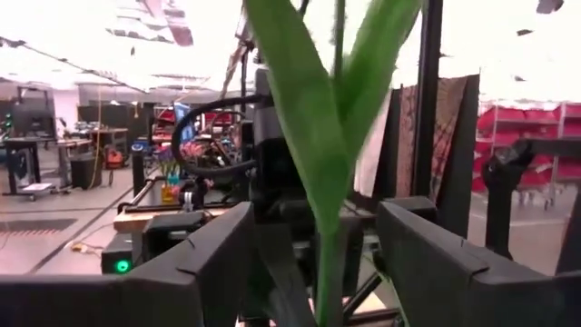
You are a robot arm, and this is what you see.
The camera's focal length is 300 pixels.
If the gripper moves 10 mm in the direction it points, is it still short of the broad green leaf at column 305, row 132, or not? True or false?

True.

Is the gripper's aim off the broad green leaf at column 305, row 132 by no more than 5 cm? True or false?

True.

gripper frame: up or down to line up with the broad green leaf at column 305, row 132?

Up.

